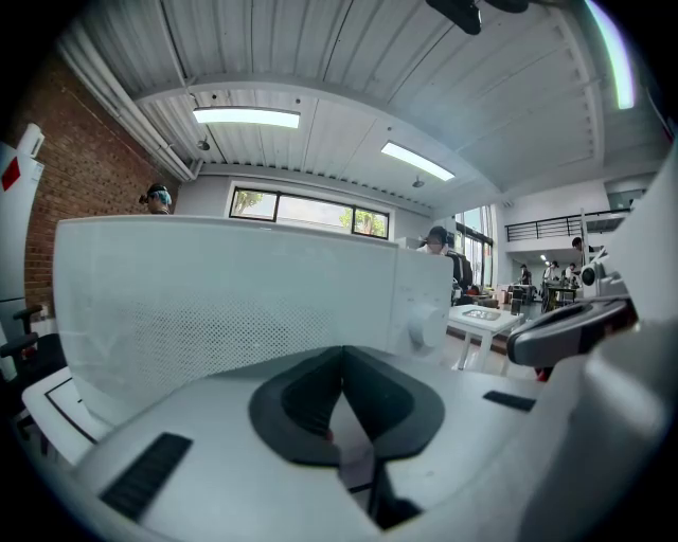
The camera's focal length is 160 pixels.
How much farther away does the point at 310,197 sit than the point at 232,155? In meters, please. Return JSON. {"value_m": 1.06}
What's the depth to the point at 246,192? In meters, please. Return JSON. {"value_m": 2.72}
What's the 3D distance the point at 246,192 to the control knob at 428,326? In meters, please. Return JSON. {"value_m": 3.62}
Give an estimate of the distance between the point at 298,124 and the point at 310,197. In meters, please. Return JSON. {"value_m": 1.86}
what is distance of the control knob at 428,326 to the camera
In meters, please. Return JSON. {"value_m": 0.13}
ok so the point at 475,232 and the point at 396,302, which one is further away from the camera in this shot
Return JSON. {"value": "point at 475,232"}
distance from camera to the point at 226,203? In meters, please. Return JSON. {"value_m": 2.40}
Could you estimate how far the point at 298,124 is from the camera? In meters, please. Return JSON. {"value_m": 1.29}
